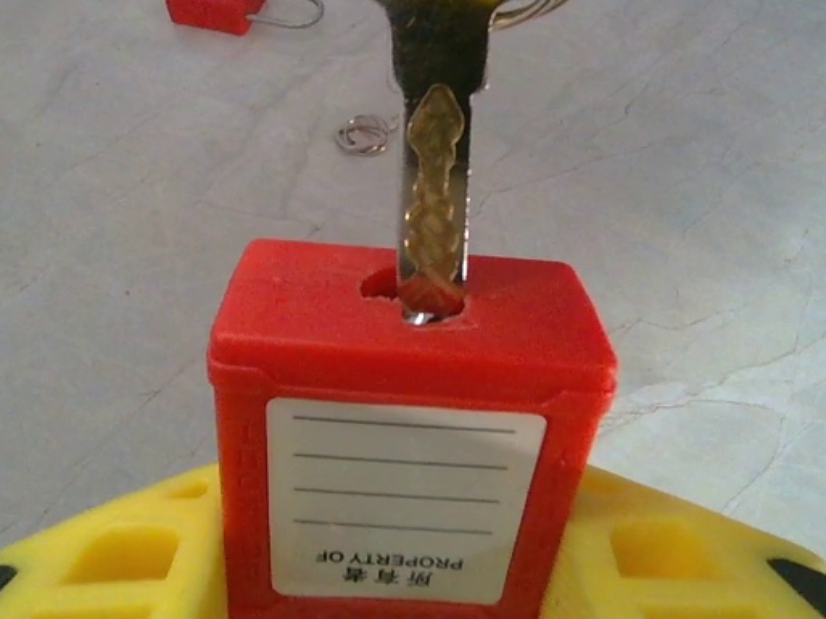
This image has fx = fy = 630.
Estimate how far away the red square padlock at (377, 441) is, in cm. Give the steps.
Real size ≈ 3.7 cm
Endpoints: (219, 431), (587, 455)
Size in pixels = sqrt((587 - 219)^2 + (455 - 431)^2) = 369 px
Depth = focal length * real size / size in pixels = 630 * 3.7 / 369 = 6.3 cm
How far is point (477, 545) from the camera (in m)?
0.069
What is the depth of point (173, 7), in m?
0.352
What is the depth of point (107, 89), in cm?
33.2
